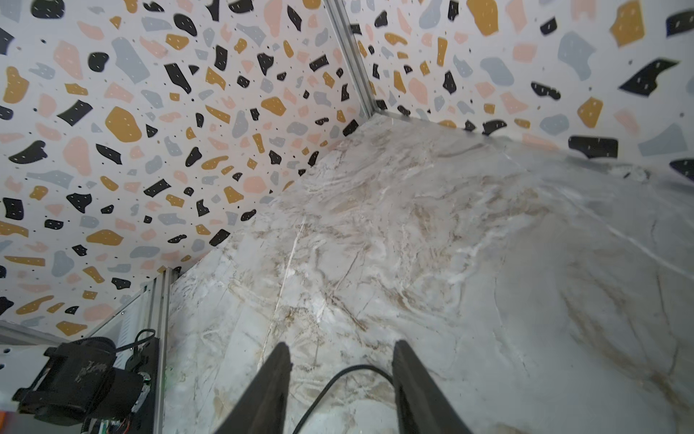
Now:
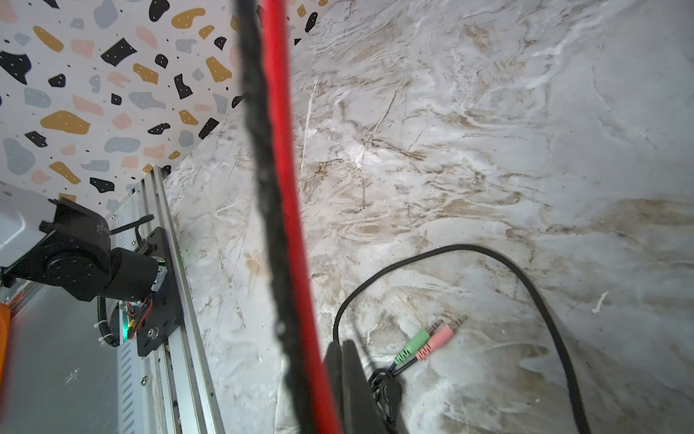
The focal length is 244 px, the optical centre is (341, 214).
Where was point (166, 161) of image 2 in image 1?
[178, 263]
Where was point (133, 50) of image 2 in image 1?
[169, 186]
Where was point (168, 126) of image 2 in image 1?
[185, 236]
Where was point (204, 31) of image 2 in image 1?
[225, 170]
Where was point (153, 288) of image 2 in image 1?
[133, 409]
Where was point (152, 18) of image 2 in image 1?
[187, 165]
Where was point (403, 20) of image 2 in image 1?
[374, 184]
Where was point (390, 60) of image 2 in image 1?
[359, 219]
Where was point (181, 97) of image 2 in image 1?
[199, 215]
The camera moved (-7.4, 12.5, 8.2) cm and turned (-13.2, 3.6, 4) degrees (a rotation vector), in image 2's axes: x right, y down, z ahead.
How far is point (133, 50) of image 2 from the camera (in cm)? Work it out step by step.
Same point in image 1: (169, 186)
Lens distortion: small, but non-square pixels can throw off triangulation
Depth ≈ 46.1 cm
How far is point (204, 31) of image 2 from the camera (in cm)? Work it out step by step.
Same point in image 1: (225, 170)
Lens distortion: small, but non-square pixels can throw off triangulation
Depth ≈ 50.3 cm
